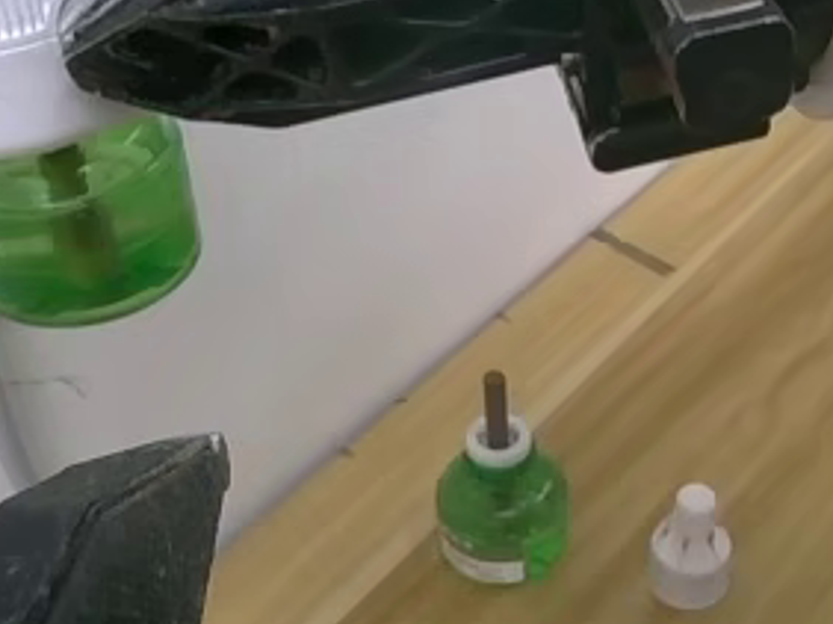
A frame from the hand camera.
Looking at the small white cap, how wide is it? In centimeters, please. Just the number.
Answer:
2.5
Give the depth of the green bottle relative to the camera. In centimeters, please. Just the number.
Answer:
19.7
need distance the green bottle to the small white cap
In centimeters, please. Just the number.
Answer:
23.4
